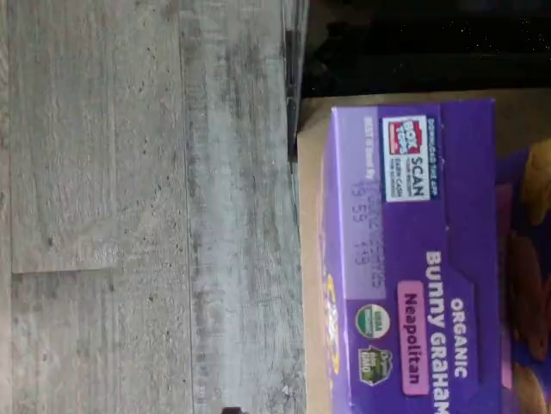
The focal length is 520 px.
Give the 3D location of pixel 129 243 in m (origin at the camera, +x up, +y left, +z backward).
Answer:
(-0.022, 0.124, -0.419)

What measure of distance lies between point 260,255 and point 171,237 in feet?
0.24

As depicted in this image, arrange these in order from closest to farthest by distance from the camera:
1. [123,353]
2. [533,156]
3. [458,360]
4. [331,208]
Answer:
1. [458,360]
2. [331,208]
3. [533,156]
4. [123,353]

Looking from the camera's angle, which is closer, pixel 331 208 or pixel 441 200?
pixel 441 200

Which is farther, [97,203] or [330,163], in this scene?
[97,203]

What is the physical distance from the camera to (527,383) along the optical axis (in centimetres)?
24.3

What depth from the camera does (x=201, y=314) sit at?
417 mm

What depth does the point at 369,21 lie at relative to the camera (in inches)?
11.15

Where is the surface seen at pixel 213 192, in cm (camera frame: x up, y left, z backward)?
(1.9, 5.7, -42.4)

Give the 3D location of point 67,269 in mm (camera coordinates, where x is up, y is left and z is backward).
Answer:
(-42, 172, -417)

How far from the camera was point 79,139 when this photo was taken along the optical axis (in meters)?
0.42

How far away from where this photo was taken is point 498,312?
0.15m

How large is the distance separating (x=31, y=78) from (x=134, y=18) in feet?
0.32

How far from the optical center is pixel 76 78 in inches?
16.86

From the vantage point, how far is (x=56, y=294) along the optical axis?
1.364 feet

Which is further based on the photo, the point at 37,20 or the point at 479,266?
the point at 37,20

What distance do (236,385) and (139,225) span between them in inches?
5.90

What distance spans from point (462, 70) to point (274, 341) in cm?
24.3

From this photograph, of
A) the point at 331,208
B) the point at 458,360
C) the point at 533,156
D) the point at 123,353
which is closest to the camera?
the point at 458,360

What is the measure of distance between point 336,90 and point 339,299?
22.3 cm

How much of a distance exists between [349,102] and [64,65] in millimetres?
241

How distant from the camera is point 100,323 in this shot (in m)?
0.41

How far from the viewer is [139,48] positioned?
1.412ft
